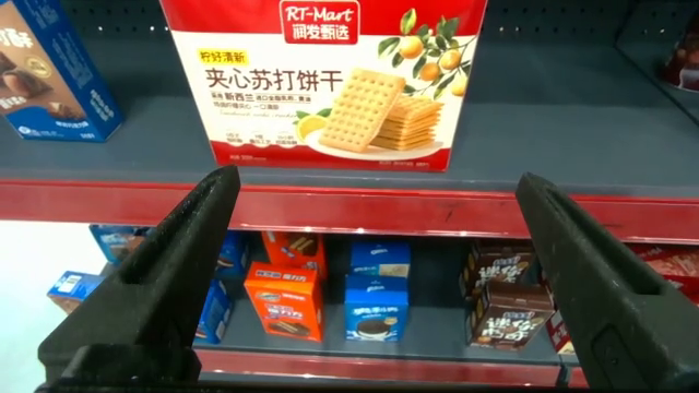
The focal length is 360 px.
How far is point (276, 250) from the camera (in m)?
0.656
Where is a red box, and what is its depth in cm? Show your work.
Pixel: (327, 75)
Edge pixels: (190, 86), (466, 86)
Apparent size = 466 - 190 = 276 px
Real size: about 22.5 cm
Depth = focal length * real size / apparent size = 360 * 22.5 / 276 = 29.3 cm
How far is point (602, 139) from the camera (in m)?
0.358
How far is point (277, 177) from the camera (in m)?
0.335
